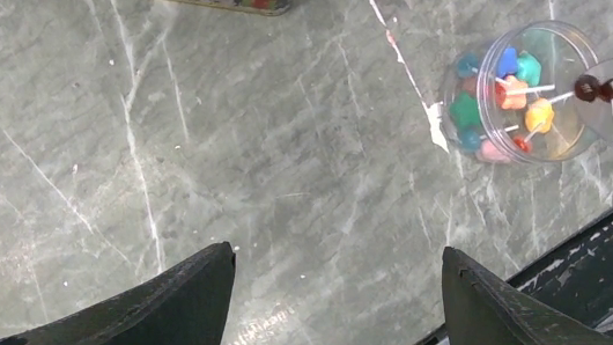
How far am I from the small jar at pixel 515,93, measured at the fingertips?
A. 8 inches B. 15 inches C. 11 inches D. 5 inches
A. 8 inches
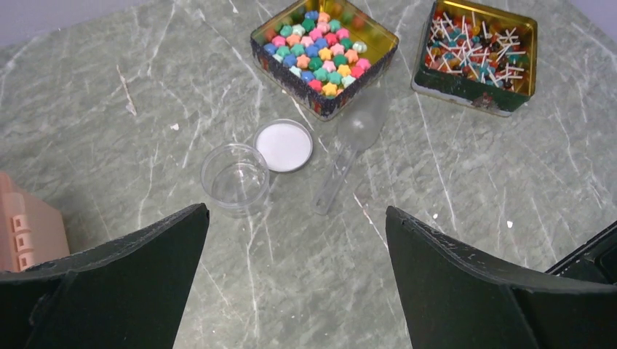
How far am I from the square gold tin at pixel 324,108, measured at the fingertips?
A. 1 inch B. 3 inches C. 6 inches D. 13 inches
D. 13 inches
